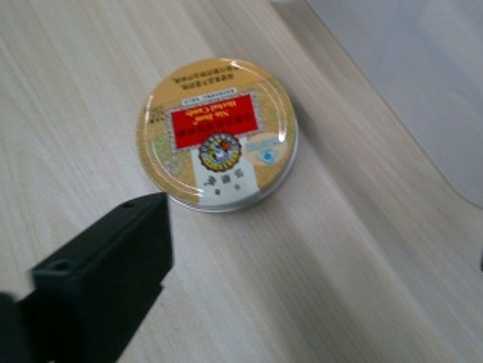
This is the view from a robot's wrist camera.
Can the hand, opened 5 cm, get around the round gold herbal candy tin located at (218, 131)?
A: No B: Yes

A: No

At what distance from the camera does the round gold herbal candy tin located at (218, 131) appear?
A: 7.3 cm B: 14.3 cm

B: 14.3 cm

